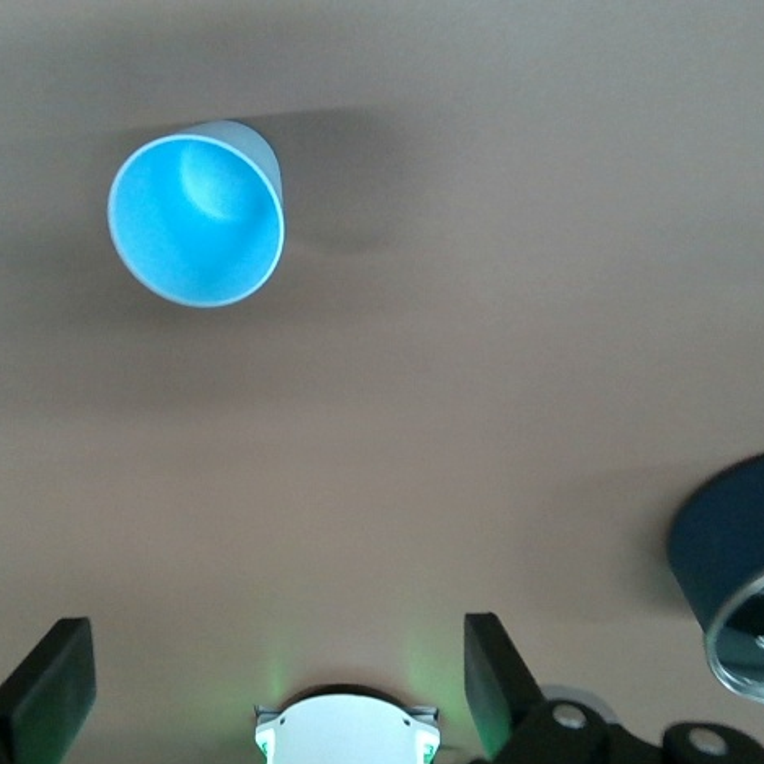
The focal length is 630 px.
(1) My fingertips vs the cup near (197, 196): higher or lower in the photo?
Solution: lower
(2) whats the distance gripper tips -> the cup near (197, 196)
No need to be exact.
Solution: 25 cm
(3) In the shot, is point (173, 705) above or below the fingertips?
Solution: below
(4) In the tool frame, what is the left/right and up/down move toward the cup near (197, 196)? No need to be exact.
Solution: left 6 cm, up 15 cm
